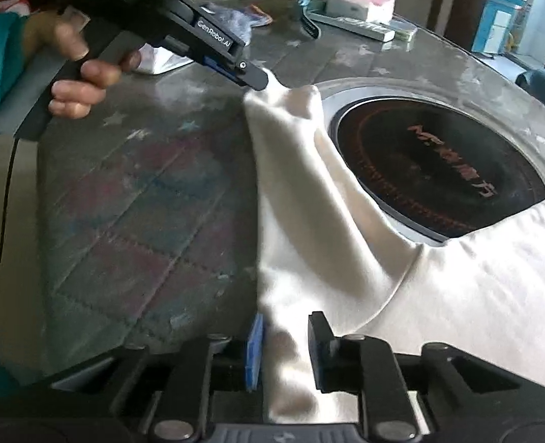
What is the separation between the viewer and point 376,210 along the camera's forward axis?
0.241 metres

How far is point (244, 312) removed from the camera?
0.642 feet

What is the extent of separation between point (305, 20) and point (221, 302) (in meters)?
0.493

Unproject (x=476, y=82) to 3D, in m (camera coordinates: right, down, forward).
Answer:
(0.309, -0.215, 0.486)

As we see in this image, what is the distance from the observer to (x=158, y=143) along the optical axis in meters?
0.298

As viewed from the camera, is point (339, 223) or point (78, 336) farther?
point (339, 223)

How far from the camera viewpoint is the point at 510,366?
6.60 inches

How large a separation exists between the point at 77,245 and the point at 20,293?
4.9 centimetres

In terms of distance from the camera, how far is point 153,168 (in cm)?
27.4

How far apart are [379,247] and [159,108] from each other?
241 mm

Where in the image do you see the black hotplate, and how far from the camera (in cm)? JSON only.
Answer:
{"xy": [437, 160], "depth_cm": 31.8}

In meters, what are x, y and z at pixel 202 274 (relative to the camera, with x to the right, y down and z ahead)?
(-0.040, 0.030, 0.211)

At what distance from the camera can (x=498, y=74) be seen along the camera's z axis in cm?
54.0

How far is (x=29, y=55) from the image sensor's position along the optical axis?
0.215m

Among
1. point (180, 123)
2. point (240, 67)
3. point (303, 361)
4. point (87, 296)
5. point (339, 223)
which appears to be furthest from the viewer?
point (180, 123)

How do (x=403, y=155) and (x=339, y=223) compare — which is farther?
(x=403, y=155)

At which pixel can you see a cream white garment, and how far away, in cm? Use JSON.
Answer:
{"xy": [488, 284], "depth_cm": 20.8}

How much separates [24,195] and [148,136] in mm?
116

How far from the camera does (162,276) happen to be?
20.8 cm
